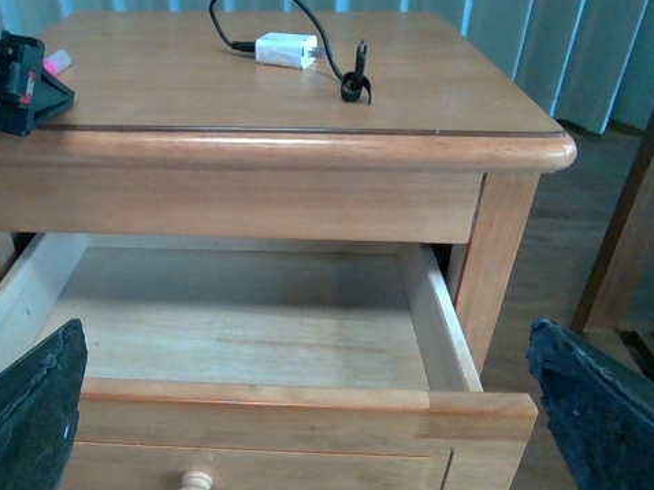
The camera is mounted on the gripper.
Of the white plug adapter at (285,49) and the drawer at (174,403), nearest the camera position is the drawer.
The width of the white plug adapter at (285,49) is 3.0cm.
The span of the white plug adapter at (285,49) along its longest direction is 5.3cm.
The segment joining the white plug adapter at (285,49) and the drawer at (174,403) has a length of 31.3cm.
